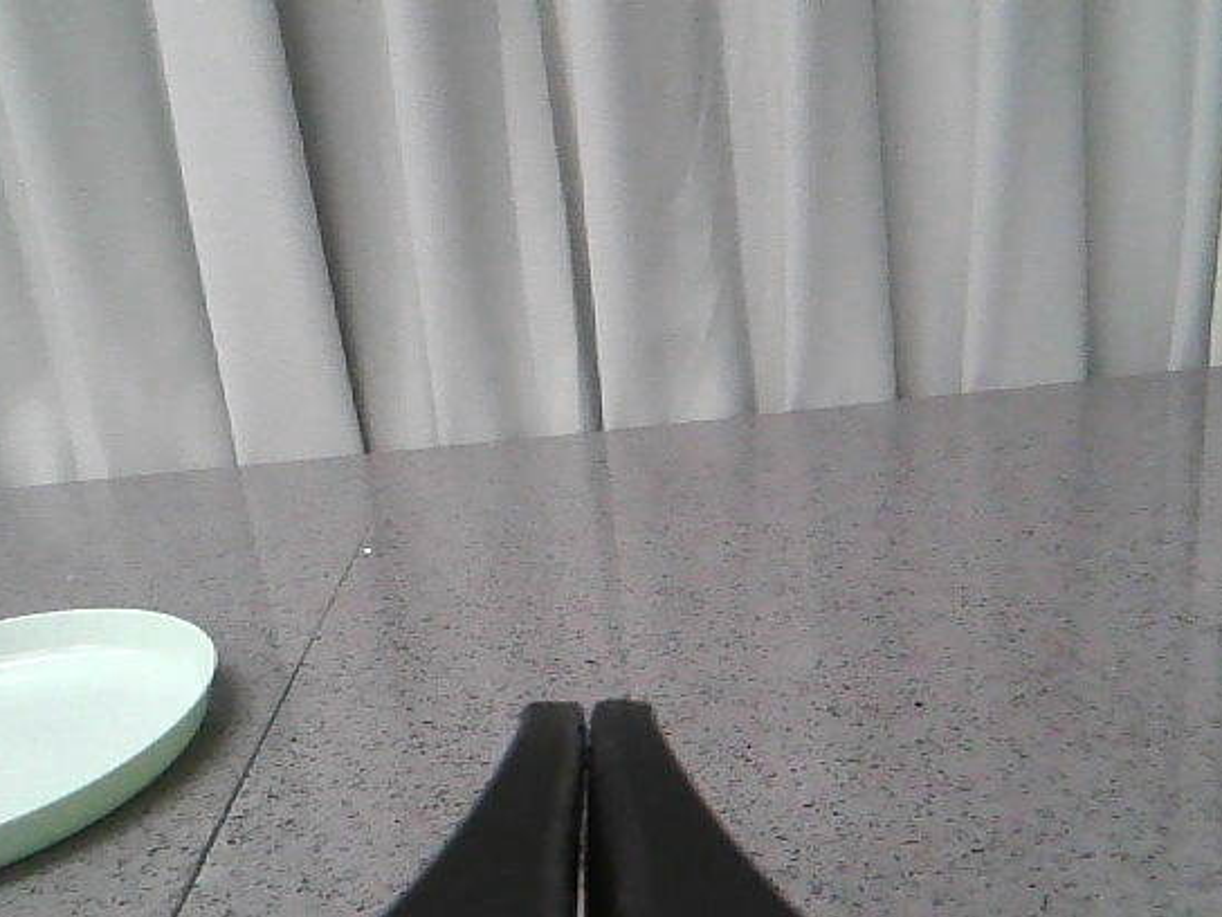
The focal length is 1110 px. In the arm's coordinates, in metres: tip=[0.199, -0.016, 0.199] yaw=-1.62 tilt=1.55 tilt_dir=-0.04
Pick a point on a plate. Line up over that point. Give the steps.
Plate: pixel (16, 742)
Going straight down, the gripper lands: below the picture
Gap right in the picture ≈ -0.231 m
Gap up in the picture ≈ 0.266 m
Picture right, in the arm's axes = (cos(yaw), sin(yaw)) = (cos(-1.62), sin(-1.62)) = (-0.049, -0.999)
Picture up, in the arm's axes = (-sin(yaw), cos(yaw)) = (0.999, -0.049)
Move = gap right · picture right + gap up · picture up = -0.231 · (-0.049, -0.999) + 0.266 · (0.999, -0.049) = (0.277, 0.218) m
New position = tip + move = (0.199, -0.016) + (0.277, 0.218) = (0.476, 0.202) m
Length of the move = √(0.277² + 0.218²) = 0.352 m
Lined up to begin with (within 0.02 m)? 0.352 ≥ 0.02, so no
